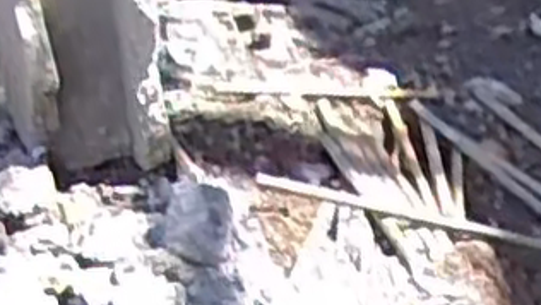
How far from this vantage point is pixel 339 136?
1099 millimetres

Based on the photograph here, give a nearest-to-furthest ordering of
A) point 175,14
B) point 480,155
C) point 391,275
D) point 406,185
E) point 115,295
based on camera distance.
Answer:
point 115,295, point 391,275, point 406,185, point 480,155, point 175,14

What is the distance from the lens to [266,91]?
3.887 ft

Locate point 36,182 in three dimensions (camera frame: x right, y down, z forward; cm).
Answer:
(-18.6, 2.4, 91.4)

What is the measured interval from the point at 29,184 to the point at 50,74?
8.9 cm

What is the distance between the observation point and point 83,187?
0.947 m

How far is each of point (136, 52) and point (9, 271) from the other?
0.742 ft

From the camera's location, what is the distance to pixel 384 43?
1582mm

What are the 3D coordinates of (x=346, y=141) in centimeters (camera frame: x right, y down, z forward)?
(7.0, -1.0, 109.3)

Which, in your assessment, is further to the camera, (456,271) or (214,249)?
(456,271)

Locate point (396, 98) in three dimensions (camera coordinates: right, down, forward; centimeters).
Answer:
(12.5, -5.4, 118.7)

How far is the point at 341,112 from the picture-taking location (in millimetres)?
1146

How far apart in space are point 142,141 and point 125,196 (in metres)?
0.054

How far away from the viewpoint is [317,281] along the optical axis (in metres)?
0.825

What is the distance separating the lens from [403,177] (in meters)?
1.029

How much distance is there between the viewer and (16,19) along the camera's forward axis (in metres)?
0.895

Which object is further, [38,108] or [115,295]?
[38,108]

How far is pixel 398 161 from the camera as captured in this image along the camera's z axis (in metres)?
1.070

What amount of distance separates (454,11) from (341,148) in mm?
686

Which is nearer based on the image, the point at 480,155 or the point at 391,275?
the point at 391,275

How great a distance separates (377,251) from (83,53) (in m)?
0.281

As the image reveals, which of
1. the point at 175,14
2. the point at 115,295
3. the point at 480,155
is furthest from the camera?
the point at 175,14

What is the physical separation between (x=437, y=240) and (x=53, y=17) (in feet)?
1.141
